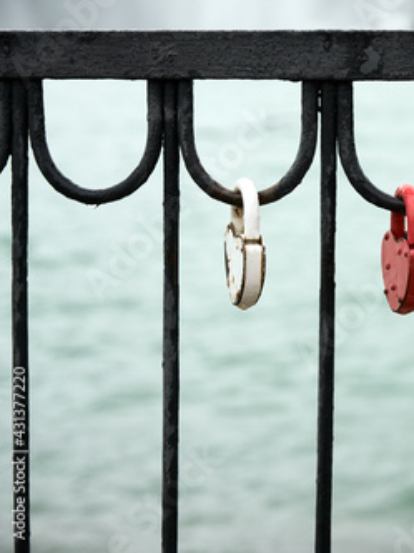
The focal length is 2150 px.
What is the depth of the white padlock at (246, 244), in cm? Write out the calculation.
Opposite edges: (245, 178), (244, 310)
True span ≈ 8.3 cm
Apparent span = √((245 - 244)² + (310 - 178)²) = 132 px
Depth = focal length · true span / apparent span = 2150 · 8.3 / 132 = 135.2 cm
